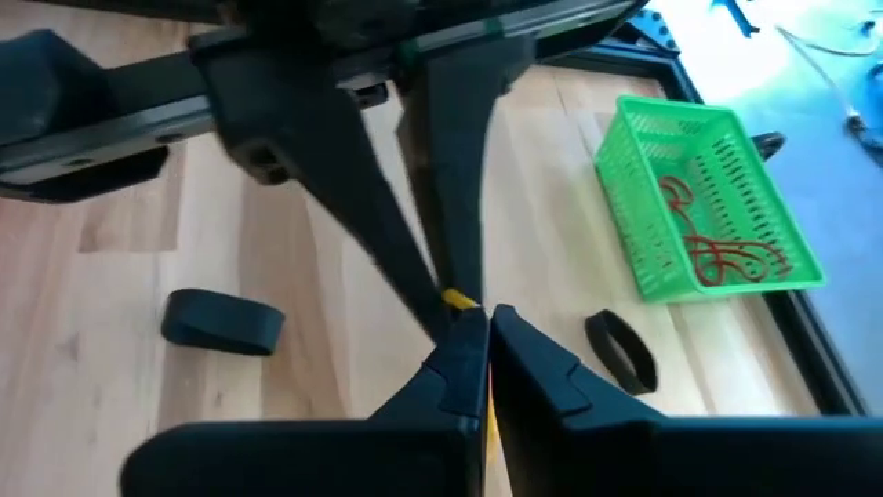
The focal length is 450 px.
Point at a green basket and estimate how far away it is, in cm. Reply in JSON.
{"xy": [672, 138], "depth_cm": 36.2}
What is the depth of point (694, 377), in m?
0.29
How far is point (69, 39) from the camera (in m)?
0.28
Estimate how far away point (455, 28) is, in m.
0.12
